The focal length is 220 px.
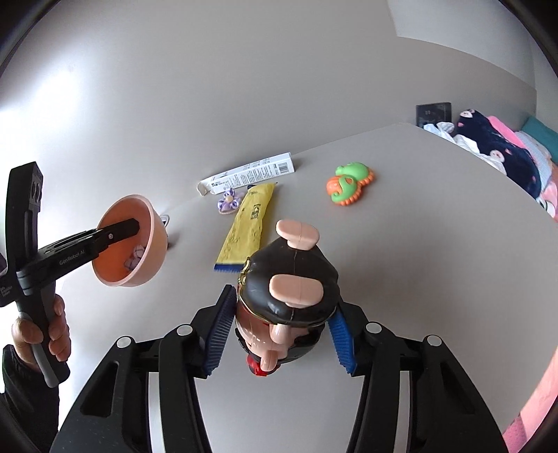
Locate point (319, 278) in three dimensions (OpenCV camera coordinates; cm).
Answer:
(1.8, 2.0, 9.4)

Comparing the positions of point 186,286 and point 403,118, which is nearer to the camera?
point 186,286

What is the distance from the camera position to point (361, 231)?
0.23 metres

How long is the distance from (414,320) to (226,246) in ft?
0.70

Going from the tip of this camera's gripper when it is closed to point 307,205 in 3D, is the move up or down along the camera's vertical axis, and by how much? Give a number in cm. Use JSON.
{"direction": "up", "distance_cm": 7.5}

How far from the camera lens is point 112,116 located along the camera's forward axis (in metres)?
0.24

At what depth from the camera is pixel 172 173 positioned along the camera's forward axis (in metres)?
0.35

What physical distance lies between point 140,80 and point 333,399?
47.0 cm

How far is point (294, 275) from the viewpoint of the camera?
0.306 ft

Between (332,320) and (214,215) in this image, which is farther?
(214,215)

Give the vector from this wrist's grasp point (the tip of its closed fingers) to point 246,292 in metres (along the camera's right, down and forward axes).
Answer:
(-0.016, -0.011, -0.037)

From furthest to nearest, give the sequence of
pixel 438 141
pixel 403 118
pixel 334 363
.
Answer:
pixel 403 118 > pixel 438 141 > pixel 334 363

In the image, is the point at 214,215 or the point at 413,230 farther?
the point at 214,215

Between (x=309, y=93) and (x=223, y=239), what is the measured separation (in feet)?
0.98

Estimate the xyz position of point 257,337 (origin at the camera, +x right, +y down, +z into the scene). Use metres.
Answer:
(-0.010, 0.049, 0.093)

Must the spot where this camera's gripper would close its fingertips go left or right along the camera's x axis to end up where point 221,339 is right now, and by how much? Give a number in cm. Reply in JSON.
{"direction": "left", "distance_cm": 2.7}

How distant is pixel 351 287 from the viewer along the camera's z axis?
0.18 meters

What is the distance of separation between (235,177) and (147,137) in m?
0.18

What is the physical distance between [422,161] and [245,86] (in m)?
0.32

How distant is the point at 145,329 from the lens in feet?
0.69

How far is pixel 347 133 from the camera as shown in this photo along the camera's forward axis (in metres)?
0.40

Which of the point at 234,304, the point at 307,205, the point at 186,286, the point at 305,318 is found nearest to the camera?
the point at 305,318

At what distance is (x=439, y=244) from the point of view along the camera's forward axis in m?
0.18

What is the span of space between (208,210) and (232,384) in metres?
0.27

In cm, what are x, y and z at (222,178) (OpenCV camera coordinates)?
(-9.8, -9.8, 35.4)

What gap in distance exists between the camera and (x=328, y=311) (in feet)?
0.29

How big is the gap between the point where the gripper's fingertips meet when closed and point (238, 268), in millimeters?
105
